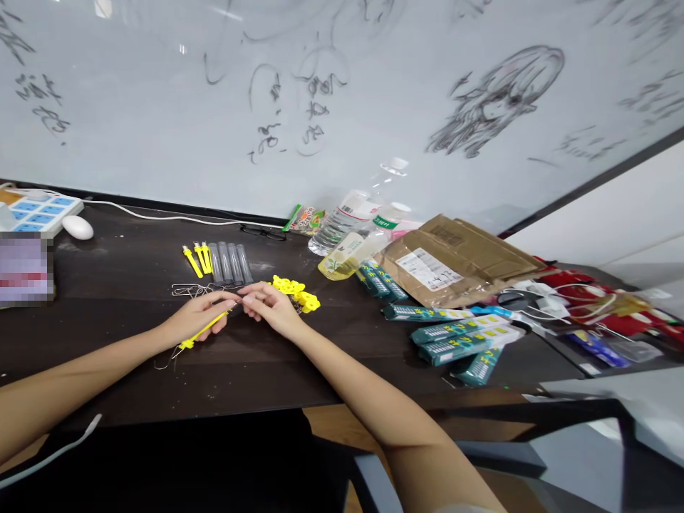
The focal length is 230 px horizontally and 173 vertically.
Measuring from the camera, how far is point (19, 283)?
0.654ft

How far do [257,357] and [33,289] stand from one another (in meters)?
0.372

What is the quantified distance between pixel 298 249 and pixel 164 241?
13.38 inches

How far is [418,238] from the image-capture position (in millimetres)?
671

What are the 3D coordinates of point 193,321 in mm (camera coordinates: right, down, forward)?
(-189, 115, 260)

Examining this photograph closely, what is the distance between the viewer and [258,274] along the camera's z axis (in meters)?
0.472

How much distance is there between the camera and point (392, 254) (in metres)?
0.705

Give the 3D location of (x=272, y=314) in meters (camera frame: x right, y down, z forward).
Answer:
(-0.097, 0.112, 0.324)

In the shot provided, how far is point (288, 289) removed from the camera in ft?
1.530

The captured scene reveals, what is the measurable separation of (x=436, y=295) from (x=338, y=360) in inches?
15.28

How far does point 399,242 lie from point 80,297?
70.8 cm

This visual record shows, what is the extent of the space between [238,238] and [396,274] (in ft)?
1.384

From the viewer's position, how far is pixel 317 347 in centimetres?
33.4

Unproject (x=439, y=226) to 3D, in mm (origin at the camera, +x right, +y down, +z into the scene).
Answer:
(201, -90, 648)

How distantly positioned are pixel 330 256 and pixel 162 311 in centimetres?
37.3

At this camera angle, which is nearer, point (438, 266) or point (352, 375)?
point (352, 375)

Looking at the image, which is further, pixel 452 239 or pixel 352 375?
pixel 452 239

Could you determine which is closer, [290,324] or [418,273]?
[290,324]

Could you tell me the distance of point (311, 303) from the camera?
17.47 inches

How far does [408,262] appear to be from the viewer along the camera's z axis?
68.8cm

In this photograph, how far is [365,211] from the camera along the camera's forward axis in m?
0.556
